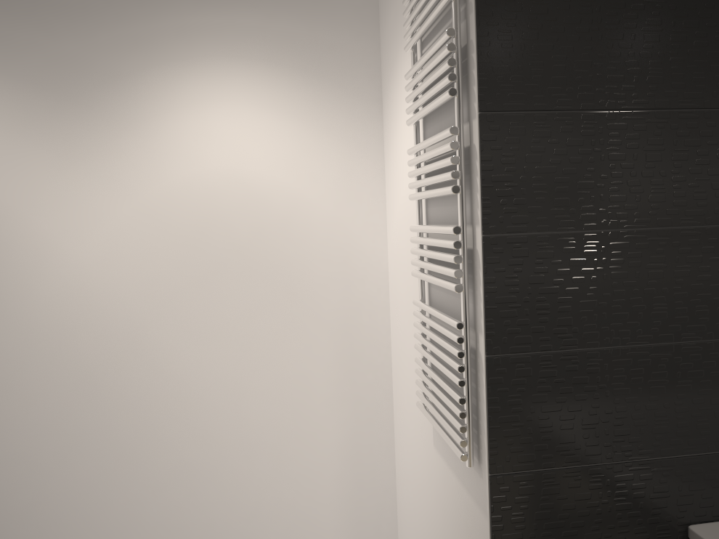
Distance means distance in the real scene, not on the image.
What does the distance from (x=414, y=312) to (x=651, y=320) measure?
0.69 meters

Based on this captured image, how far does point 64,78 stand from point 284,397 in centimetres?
150

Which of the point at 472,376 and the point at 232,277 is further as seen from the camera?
the point at 232,277

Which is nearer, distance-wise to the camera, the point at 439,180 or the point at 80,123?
the point at 439,180

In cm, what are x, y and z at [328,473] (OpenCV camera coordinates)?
(-13, 84, 269)

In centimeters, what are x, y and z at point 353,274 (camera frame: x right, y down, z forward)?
(-3, 2, 264)

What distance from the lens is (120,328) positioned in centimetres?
253

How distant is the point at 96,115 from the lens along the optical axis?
2.46 metres

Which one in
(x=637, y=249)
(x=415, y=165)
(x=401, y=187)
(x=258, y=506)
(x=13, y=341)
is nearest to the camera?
(x=637, y=249)

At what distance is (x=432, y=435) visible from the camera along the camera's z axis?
2047 millimetres

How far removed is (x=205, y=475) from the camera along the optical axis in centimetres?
262

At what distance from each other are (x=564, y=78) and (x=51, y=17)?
76.9 inches

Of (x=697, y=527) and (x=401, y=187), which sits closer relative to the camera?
(x=697, y=527)

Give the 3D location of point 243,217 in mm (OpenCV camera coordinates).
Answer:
(-462, -207, 2564)

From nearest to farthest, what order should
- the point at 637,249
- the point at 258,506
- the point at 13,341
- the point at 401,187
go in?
the point at 637,249, the point at 401,187, the point at 13,341, the point at 258,506

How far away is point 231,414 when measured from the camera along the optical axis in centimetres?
261

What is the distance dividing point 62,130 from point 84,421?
1.13 meters

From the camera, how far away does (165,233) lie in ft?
8.29

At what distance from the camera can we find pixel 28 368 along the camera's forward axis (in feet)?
8.18

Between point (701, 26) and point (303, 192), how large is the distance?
1524 millimetres

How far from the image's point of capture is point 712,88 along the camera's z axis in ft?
5.00

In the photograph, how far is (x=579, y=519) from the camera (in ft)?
5.10

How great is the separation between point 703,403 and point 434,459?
31.6 inches
